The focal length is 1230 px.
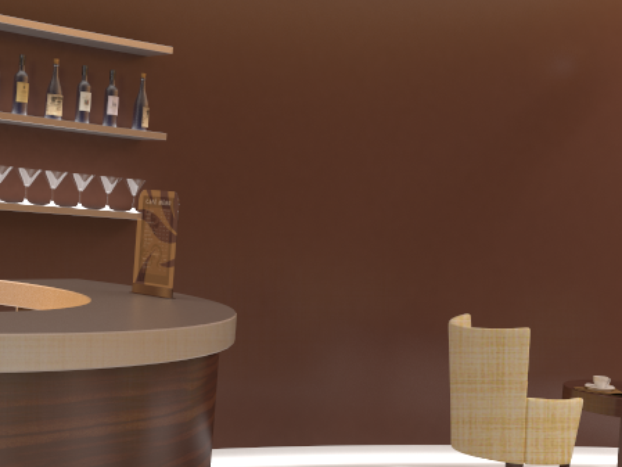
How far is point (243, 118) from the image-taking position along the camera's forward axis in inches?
275

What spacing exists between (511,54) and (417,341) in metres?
1.89

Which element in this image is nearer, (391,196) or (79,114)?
(79,114)

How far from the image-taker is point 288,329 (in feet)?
23.6

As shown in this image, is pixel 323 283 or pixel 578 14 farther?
pixel 578 14

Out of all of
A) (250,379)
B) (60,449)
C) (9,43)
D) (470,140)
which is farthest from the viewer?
(470,140)

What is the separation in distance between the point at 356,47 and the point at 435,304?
164 cm

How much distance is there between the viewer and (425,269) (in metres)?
7.57

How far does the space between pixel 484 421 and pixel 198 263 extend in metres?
1.90

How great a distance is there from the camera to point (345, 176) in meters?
7.32

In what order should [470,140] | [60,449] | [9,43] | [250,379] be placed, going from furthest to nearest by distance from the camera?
[470,140] > [250,379] > [9,43] > [60,449]

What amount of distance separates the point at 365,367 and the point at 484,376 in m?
1.60

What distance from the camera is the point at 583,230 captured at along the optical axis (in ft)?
26.0

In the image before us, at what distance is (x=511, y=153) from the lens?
7.74 meters

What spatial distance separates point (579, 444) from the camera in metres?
7.95

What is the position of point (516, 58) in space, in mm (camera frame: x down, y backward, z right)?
(-1095, -7719, 1290)

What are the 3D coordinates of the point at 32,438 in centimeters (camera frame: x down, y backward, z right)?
(54, -327, -73)

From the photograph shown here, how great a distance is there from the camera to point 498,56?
25.2ft

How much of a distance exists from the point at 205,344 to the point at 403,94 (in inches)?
154

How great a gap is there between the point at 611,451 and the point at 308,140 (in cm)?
301

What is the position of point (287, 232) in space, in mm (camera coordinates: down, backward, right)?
(-6, -7163, -134)

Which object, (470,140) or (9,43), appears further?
(470,140)

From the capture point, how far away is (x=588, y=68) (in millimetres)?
7879
